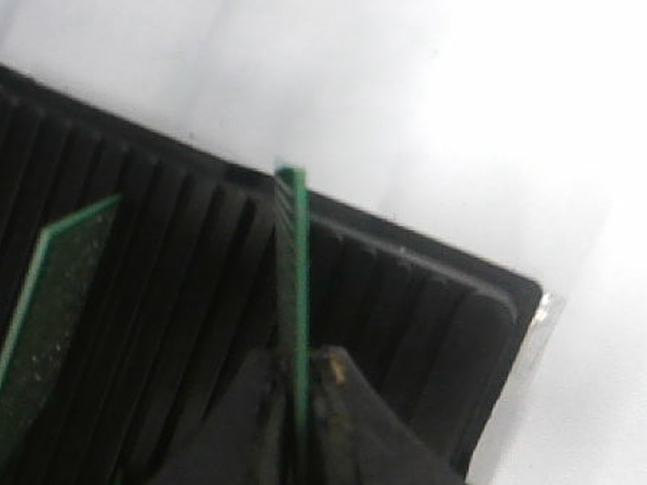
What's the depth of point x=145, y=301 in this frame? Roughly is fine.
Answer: Approximately 8 in
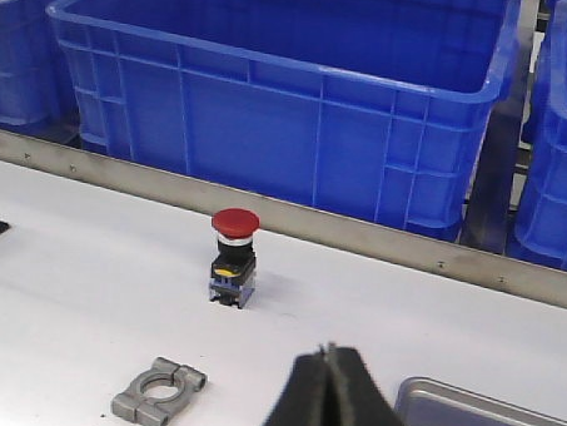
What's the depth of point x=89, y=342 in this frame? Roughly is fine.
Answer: Approximately 18 in
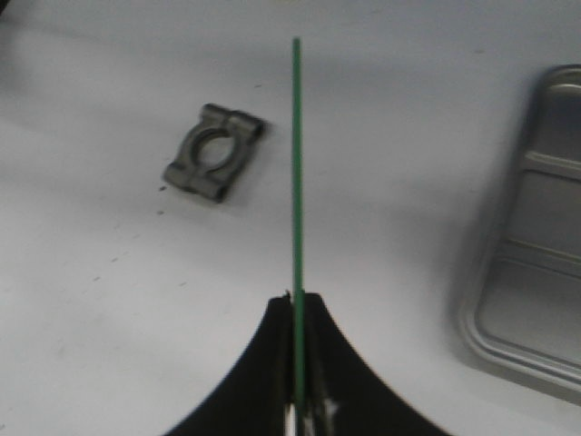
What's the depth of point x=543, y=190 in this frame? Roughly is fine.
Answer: Approximately 8 in
